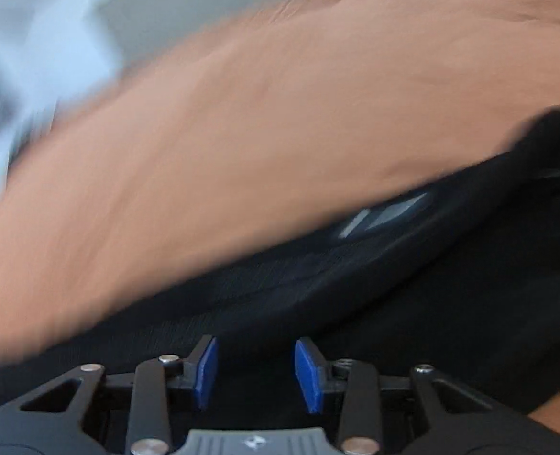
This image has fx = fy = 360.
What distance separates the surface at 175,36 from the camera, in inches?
Close to 133.6 in.
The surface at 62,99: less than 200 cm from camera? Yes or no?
No
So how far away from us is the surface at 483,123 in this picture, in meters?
It's about 0.296 m away.
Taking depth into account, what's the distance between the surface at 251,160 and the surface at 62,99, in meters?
Looks like 4.259 m.
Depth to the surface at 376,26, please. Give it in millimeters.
I'd say 597 mm.
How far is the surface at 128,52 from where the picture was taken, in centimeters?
Maybe 337.7 cm.
